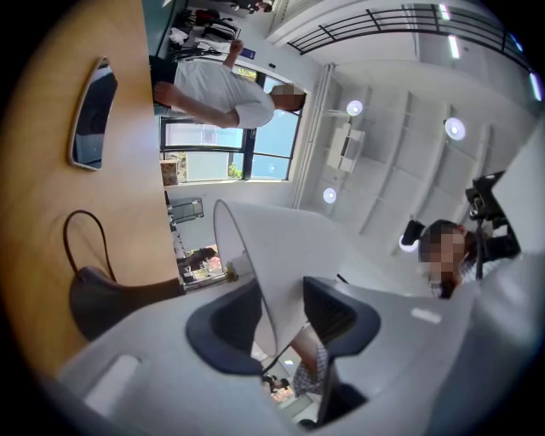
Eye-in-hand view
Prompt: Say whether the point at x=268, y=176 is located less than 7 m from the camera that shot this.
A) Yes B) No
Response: A

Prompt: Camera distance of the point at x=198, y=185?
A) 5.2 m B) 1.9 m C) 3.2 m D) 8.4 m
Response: C

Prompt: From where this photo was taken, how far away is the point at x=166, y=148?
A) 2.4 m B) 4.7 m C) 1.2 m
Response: A

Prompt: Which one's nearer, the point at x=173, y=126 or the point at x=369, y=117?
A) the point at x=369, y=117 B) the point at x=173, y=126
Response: B

